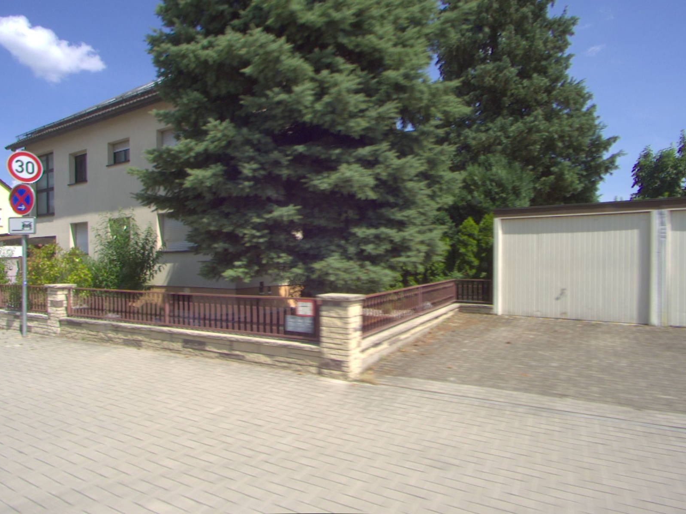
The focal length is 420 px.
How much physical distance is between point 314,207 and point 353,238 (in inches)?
31.3

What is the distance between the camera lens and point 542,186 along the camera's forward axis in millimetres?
13457

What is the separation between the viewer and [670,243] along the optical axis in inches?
330

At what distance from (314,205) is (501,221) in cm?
506

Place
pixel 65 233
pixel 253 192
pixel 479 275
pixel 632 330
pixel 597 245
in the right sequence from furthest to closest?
pixel 65 233 → pixel 479 275 → pixel 597 245 → pixel 632 330 → pixel 253 192

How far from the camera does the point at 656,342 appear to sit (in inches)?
282

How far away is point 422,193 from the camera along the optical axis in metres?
8.87

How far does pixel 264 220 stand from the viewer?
6.32m

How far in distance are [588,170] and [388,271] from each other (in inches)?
403

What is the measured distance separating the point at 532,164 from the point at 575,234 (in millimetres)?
5272

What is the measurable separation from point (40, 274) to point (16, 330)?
1.50m

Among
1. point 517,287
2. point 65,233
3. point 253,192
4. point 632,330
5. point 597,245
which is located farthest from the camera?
point 65,233

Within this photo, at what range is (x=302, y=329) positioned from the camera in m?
5.46

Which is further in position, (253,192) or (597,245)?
(597,245)

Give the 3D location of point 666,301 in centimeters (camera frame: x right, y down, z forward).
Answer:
(610, 82, 836)

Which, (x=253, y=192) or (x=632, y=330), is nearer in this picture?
(x=253, y=192)

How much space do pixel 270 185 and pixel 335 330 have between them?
8.51 feet

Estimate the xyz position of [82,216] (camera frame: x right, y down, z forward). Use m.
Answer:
(-10.48, -1.57, 16.31)

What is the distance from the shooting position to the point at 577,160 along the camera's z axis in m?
13.9

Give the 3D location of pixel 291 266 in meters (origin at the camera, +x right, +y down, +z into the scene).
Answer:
(-0.84, 0.14, 6.73)

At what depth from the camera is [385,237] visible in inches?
275

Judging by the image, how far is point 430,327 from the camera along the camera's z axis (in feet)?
26.6

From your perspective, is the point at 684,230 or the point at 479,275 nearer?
the point at 684,230
